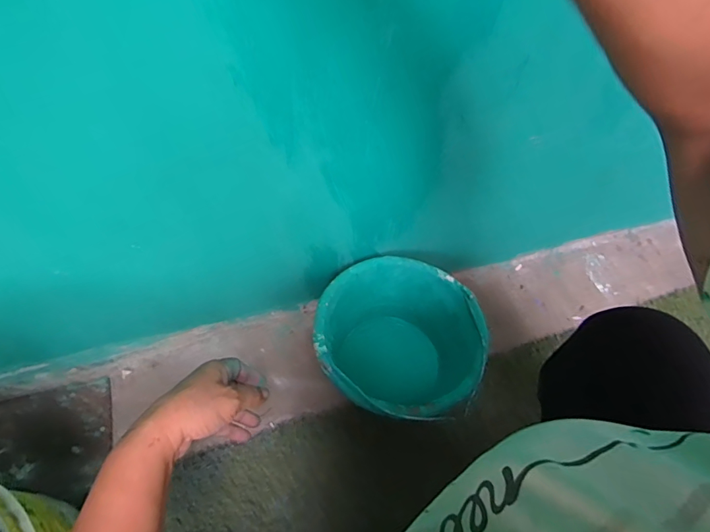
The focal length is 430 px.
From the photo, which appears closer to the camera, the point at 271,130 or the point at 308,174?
the point at 271,130

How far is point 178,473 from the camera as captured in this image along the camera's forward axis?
0.63m

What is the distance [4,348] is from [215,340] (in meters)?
0.30

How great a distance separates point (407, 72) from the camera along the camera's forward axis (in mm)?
440

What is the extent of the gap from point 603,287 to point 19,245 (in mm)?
974

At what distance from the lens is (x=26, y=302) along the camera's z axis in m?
0.59

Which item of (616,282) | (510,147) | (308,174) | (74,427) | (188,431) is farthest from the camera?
(616,282)

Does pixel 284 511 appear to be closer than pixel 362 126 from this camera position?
No

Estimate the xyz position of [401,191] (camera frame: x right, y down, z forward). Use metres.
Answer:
(0.064, -0.103, 0.600)

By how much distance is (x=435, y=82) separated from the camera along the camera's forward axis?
1.515 ft

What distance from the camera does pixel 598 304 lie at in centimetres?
85.2

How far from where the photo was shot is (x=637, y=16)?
20.1cm

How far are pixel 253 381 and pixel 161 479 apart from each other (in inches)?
5.79

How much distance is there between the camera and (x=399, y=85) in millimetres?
451

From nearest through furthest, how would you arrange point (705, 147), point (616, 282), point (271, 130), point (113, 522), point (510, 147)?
point (705, 147)
point (113, 522)
point (271, 130)
point (510, 147)
point (616, 282)

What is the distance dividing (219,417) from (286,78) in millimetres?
315

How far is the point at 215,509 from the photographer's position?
619 mm

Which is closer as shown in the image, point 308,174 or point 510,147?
point 308,174

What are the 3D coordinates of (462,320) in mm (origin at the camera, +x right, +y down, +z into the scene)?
(168, 86, 676)

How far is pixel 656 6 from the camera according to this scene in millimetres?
194

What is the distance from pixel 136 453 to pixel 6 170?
0.35m

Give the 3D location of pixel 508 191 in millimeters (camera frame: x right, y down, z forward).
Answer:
(245, -118, 689)

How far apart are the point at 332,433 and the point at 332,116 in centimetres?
47.4
